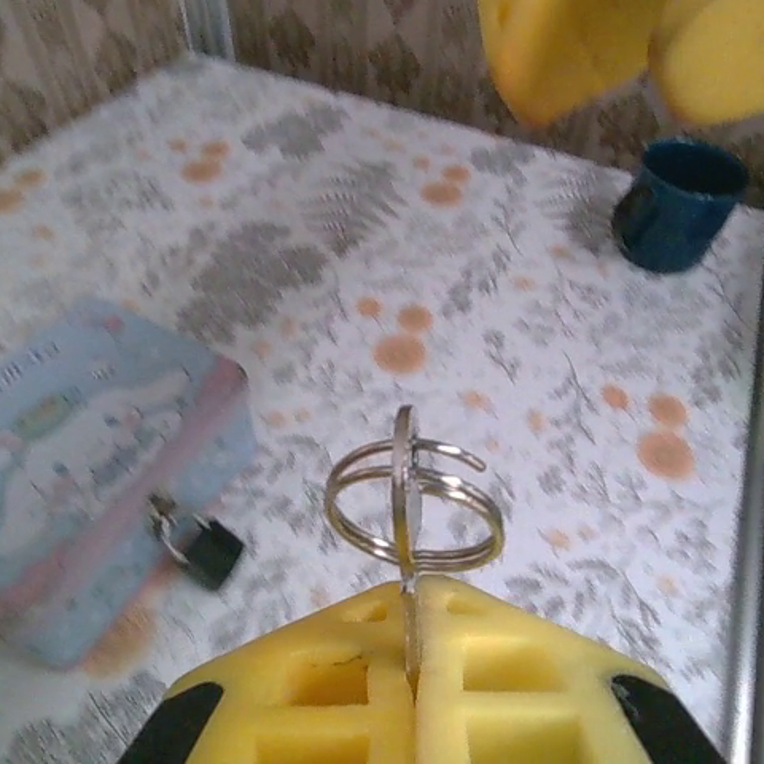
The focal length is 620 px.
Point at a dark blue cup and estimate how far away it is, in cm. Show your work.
Position in the image: (666, 223)
Endpoints: (644, 268), (708, 144)
Size in pixels = √((708 − 644)² + (268 − 144)²) = 140 px
Actual size ≈ 11.8 cm
Depth = focal length × actual size ÷ size in pixels = 620 × 11.8 ÷ 140 = 52.3 cm
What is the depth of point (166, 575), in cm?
35.4
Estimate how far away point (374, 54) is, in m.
0.74
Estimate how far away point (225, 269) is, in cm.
52.3
